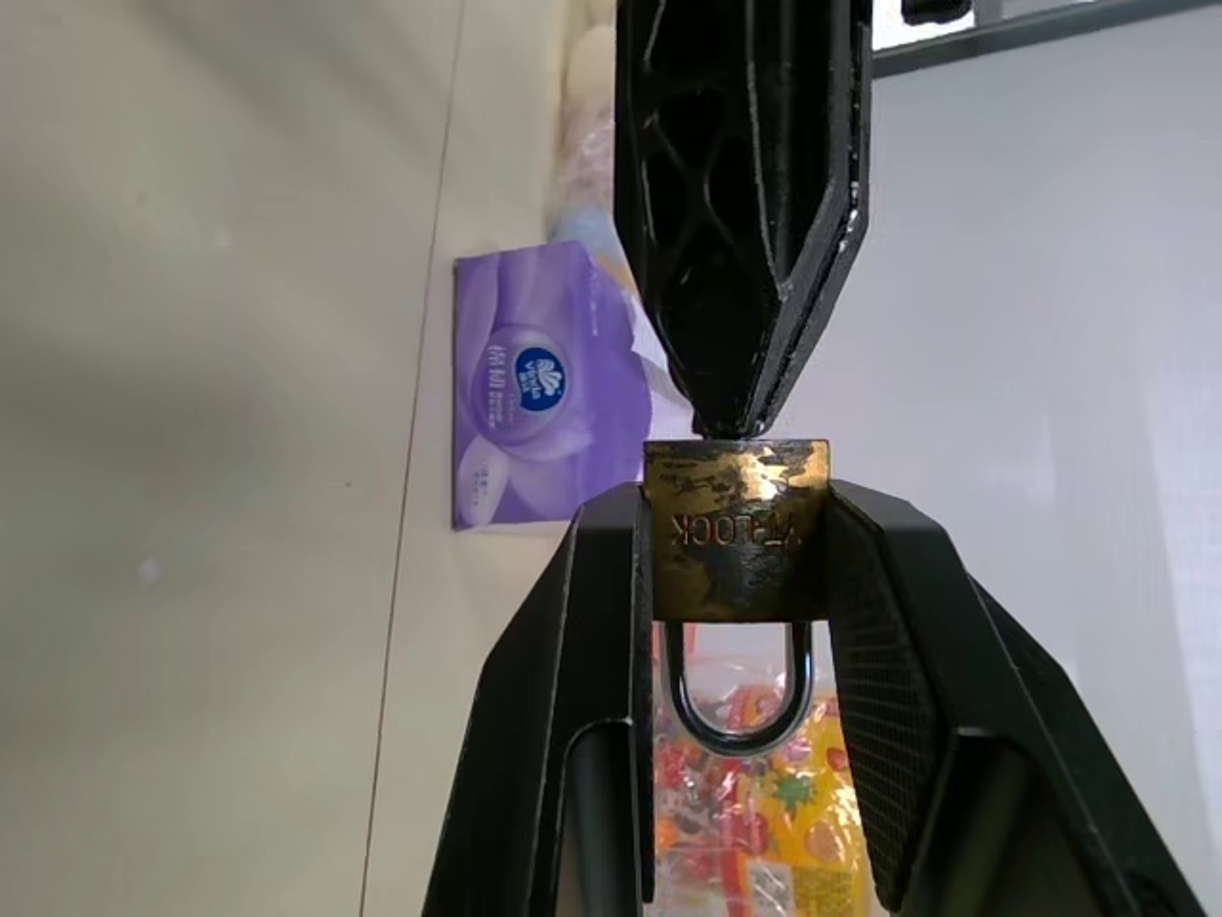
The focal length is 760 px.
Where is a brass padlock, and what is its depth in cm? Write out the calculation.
Location: (736, 505)
Edge pixels: (737, 442), (737, 621)
Span in the image = 621 - 442 = 179 px
Actual span: about 2.3 cm
Depth = focal length * actual span / span in the image = 760 * 2.3 / 179 = 9.8 cm
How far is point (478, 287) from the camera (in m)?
0.343
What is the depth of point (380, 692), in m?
0.276
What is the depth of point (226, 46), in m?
0.230
